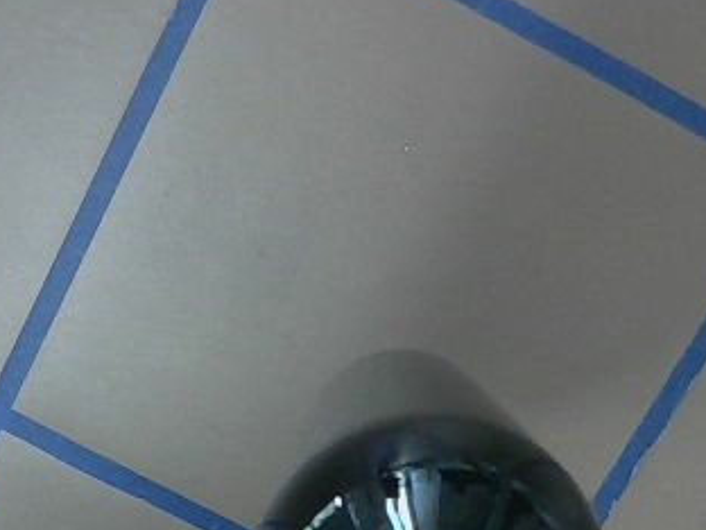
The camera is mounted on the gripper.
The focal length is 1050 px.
Input: Let me know the depth of the point at (562, 315). Use mm.
Output: 419 mm
Input: Let me know the depth of the point at (526, 182). Use mm.
Output: 415 mm
Input: Let me know the depth of the point at (575, 238). Use mm.
Output: 416 mm
Input: Let me know the depth of the point at (675, 472). Use mm.
Output: 424 mm
Input: Let me know the depth of the point at (535, 139). Use mm.
Output: 413 mm
Input: Let me know the depth of the point at (677, 32). Use mm.
Output: 405 mm
